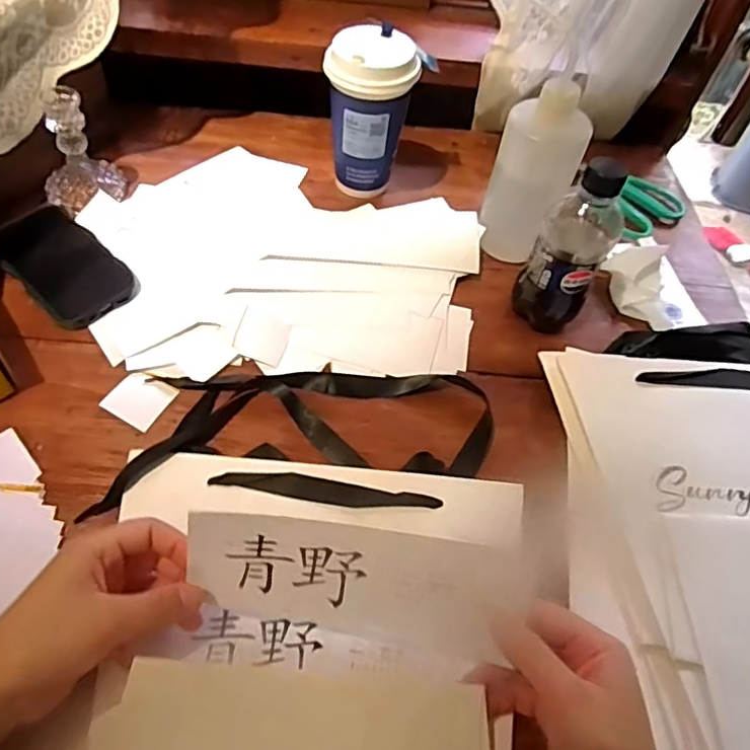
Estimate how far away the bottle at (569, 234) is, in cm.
50.9
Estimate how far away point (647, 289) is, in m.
0.560
